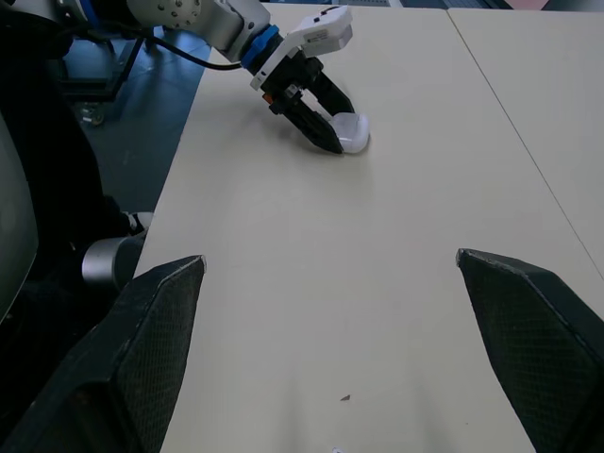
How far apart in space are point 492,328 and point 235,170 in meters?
0.308

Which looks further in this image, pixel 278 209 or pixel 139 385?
pixel 278 209

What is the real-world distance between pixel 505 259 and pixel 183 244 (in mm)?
263

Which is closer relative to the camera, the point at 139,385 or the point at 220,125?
the point at 139,385

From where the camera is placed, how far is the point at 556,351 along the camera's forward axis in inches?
2.58

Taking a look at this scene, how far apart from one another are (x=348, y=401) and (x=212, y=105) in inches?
13.54

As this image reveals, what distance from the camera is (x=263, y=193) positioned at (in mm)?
345

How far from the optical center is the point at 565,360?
63 millimetres

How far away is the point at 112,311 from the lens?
0.067 metres

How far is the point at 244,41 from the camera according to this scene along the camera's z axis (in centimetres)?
34.9

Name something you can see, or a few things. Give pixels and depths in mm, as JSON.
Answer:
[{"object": "case", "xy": [351, 132], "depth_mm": 378}]

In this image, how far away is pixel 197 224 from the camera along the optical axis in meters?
0.319

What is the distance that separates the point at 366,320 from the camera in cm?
27.1

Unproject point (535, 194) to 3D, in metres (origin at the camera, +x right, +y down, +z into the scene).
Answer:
(0.229, -0.033, 0.362)

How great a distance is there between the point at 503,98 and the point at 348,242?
320 millimetres

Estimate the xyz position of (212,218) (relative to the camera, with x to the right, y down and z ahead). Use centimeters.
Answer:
(-8.0, -0.8, 32.4)

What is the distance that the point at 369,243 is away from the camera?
31.6 centimetres

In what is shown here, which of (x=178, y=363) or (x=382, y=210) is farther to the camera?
(x=382, y=210)
